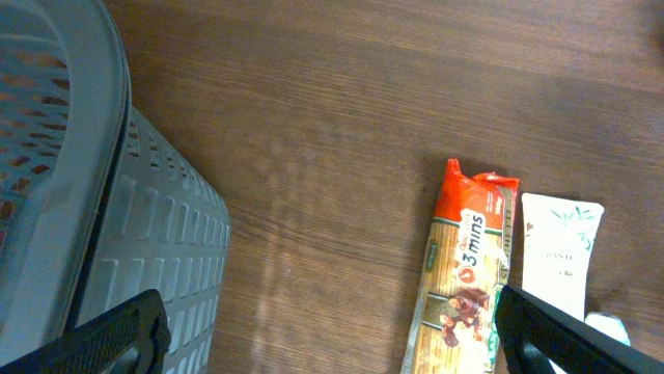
The grey basket at pixel (116, 228): nearer than 16 centimetres to the end effector's fingertips? True or false?

true

